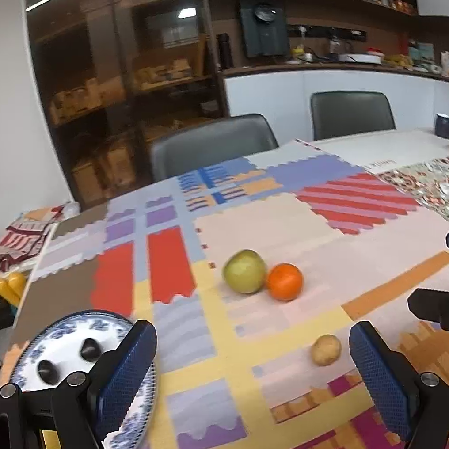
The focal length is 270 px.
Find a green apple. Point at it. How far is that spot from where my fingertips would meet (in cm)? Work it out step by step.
Where the fingertips would meet: at (252, 321), depth ≈ 13.1 cm
Green apple: at (245, 272), depth ≈ 29.5 cm
Forward = object depth − fingertip depth = 29.5 − 13.1 = 16.4 cm
Right of the fingertips ≈ -0.8 cm
Down from the fingertips ≈ -1.2 cm
Straight-line distance = √(forward² + right² + down²) = √(16.4² + (-0.8)² + (-1.2)²) = 16.5 cm
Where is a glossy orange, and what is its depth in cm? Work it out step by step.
Position in the image: (283, 282)
Opposite edges: (280, 300), (289, 263)
Span in pixels = √((289 − 280)² + (300 − 263)²) = 38 px
Physical span ≈ 4.1 cm
Distance = focal length × physical span ÷ span in pixels = 270 × 4.1 ÷ 38 = 29.1 cm
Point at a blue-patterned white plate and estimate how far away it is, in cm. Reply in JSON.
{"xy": [58, 344], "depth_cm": 26.9}
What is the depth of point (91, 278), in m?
0.382
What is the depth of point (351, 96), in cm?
90.1
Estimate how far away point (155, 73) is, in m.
1.151
